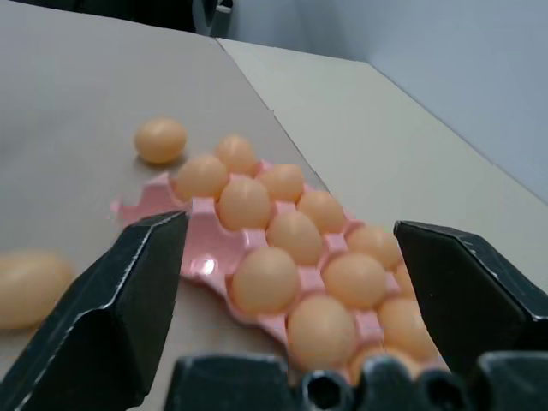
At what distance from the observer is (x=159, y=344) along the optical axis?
0.074 meters

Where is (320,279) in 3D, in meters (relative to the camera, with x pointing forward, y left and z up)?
(0.218, -0.033, -0.048)

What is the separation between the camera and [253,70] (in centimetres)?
54.7

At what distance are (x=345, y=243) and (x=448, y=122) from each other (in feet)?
1.628

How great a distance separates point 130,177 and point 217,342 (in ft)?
0.536

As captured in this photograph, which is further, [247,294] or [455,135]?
[455,135]

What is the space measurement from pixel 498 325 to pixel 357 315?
15.6 cm

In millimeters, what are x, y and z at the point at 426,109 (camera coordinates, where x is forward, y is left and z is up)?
(663, -310, 189)

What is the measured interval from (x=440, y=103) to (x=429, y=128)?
0.069 meters

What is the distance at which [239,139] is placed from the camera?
0.941 feet

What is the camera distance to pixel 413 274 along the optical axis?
9.3cm

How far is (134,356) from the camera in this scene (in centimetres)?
6.2

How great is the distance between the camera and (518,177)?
537mm

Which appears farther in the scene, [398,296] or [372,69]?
[372,69]

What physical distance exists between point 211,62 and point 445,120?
0.437m

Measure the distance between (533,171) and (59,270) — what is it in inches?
24.70

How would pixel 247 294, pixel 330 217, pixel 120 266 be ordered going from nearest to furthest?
pixel 120 266 → pixel 247 294 → pixel 330 217

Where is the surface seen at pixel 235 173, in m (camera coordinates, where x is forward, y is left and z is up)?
(0.273, 0.027, 0.025)

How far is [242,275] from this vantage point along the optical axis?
19.8 cm

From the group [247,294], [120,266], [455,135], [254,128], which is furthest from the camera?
[455,135]

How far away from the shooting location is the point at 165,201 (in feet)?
0.793

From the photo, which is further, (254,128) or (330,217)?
(254,128)

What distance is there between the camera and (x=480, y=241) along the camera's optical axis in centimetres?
7.2
